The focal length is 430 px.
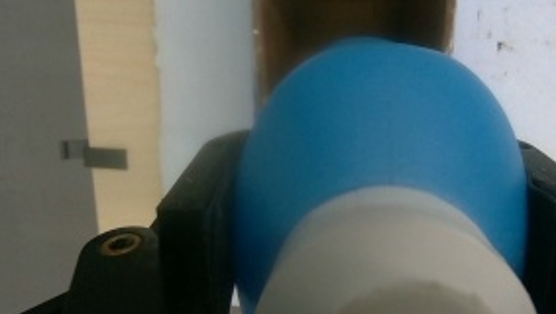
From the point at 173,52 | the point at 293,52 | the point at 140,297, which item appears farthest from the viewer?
the point at 173,52

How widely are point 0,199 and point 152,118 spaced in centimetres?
102.6

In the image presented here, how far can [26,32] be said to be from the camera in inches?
43.66

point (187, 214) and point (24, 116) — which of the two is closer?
point (187, 214)

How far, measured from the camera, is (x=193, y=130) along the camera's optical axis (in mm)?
415

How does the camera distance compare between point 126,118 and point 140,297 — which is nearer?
point 140,297

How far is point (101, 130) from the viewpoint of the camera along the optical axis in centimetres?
44.1

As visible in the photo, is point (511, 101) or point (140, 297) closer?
point (140, 297)

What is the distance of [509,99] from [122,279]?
376mm

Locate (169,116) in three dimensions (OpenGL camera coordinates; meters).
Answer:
(-0.101, 0.039, -0.417)

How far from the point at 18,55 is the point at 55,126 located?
19.6cm

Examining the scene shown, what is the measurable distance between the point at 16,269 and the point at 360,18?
129.4cm

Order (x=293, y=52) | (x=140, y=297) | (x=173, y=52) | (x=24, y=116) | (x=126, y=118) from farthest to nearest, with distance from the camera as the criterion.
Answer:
(x=24, y=116) > (x=126, y=118) > (x=173, y=52) > (x=293, y=52) > (x=140, y=297)

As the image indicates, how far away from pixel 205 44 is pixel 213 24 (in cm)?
1.9

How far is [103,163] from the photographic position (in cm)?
45.0

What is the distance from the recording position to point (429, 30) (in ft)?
0.772

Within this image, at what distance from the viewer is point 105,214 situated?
464 millimetres

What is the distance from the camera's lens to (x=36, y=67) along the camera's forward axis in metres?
1.127

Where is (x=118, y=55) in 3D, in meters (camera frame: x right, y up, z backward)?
(-0.151, 0.097, -0.419)

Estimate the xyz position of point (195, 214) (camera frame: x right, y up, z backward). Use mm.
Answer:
(-13, -9, -71)

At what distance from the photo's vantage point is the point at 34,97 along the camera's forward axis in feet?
3.760

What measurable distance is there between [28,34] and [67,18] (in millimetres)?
113

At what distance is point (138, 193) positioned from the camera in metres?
0.451
